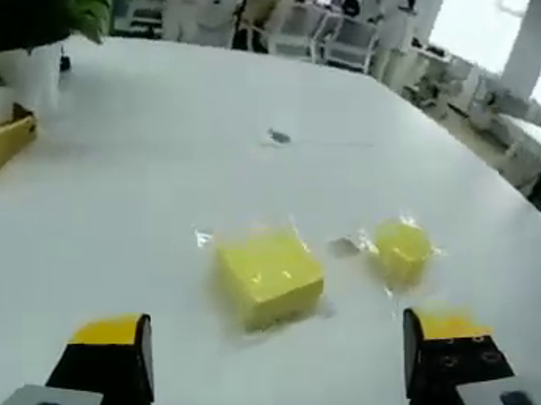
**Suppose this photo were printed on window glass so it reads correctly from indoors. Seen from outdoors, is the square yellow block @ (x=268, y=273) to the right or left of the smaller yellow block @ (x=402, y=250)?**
right

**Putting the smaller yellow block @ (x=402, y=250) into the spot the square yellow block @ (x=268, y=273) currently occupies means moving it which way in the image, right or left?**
left

